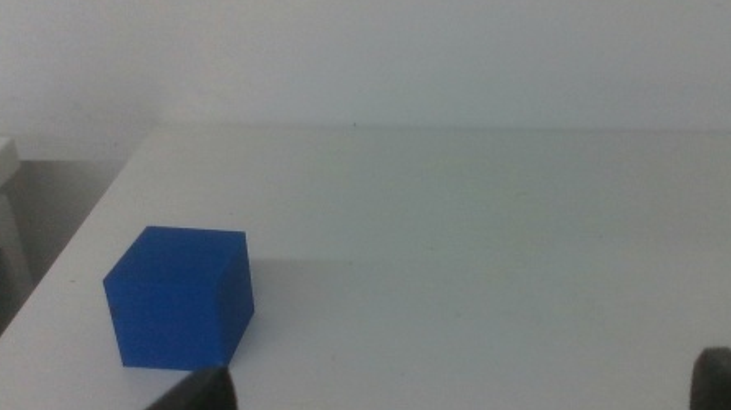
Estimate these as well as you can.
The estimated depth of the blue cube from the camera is 0.343 m.
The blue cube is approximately 0.071 m in width.
